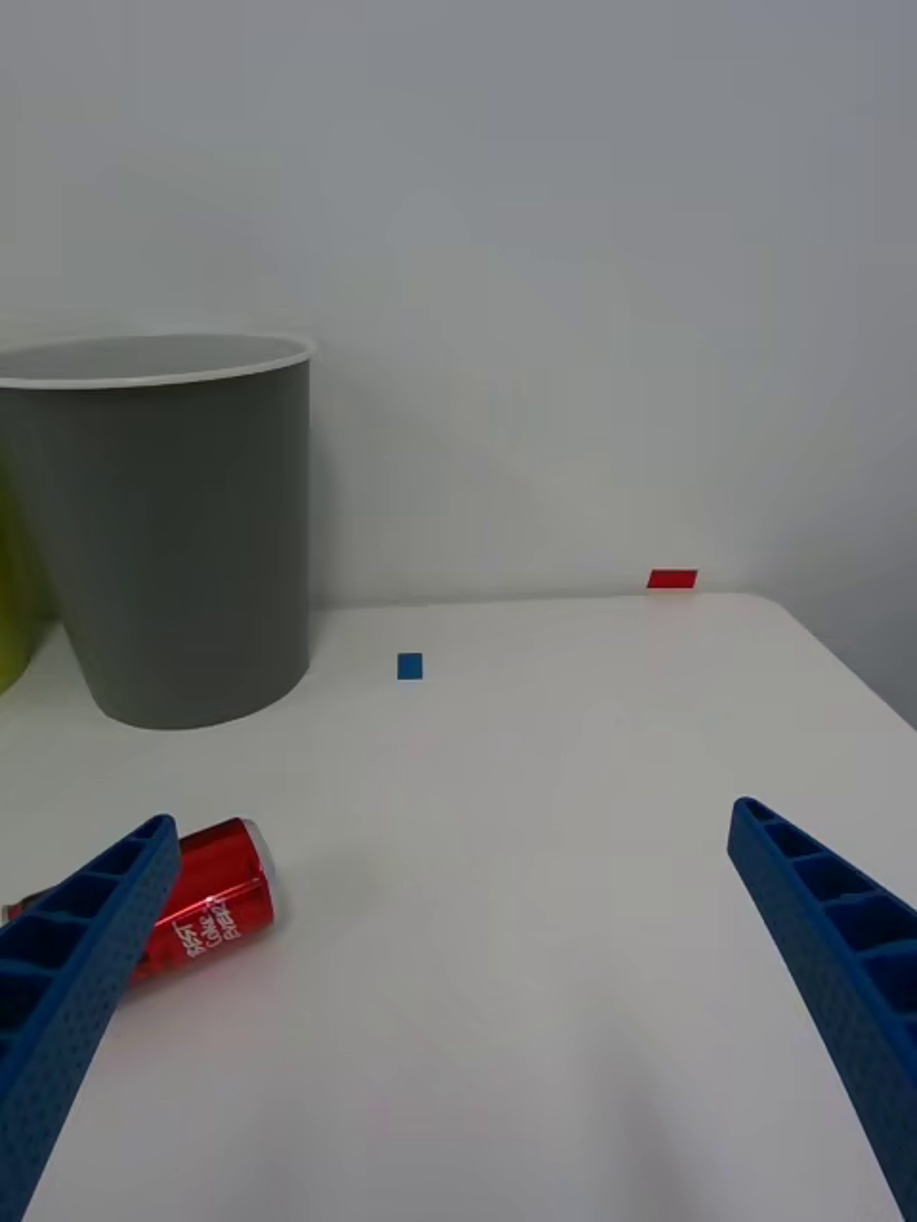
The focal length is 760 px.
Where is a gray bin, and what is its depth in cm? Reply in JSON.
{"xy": [167, 516], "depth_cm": 41.8}
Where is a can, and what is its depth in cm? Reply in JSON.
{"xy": [224, 884], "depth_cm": 32.4}
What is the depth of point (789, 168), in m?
0.52
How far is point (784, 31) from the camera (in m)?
0.48
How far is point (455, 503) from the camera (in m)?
0.63
